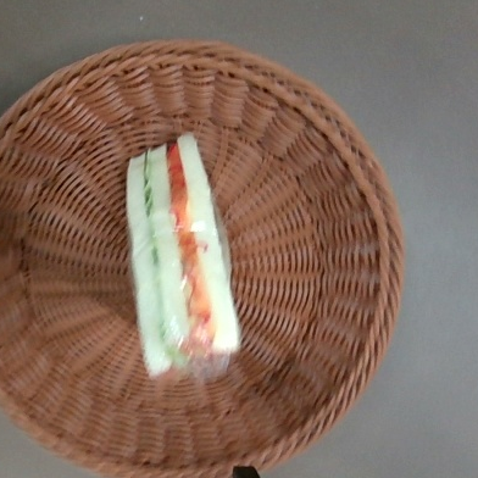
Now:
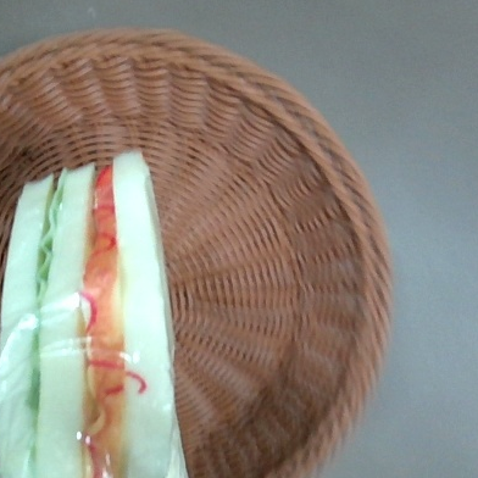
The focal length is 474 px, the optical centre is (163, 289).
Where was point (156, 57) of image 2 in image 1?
[206, 67]
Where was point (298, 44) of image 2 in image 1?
[325, 52]
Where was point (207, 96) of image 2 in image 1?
[248, 100]
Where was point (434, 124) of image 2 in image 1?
[444, 124]
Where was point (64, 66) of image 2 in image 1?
[124, 72]
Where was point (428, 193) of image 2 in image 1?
[437, 185]
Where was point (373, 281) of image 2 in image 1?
[390, 261]
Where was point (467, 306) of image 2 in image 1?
[469, 285]
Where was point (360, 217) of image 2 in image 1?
[379, 206]
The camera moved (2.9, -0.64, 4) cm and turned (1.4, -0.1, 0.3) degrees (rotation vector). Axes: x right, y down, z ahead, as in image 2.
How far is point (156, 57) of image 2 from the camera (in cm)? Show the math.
Same point in image 1: (206, 67)
Lens distortion: small
Without the rotation = (206, 67) rotated by (-1.4, 0.1, -0.3) degrees = (205, 81)
Shift in x = 205 - 156 = 49 px
Pixels from centre = 205 - 163 = 42 px
Depth = (focal length · move right - pixels from centre · move ahead) / shift = (474 · 2.9 - 42 · 4) / 49 = (1374.6 - 168) / 49 = 1206.6 / 49 = 24.6 cm
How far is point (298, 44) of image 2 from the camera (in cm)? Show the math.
Same point in image 1: (325, 52)
Lens distortion: small
Without the rotation = (325, 52) rotated by (-1.4, 0.1, -0.3) degrees = (323, 65)
Shift in x = 323 - 298 = 25 px
Pixels from centre = 323 - 163 = 160 px
Depth = (focal length · move right - pixels from centre · move ahead) / shift = (474 · 2.9 - 160 · 4) / 25 = (1374.6 - 640) / 25 = 734.6 / 25 = 29.4 cm
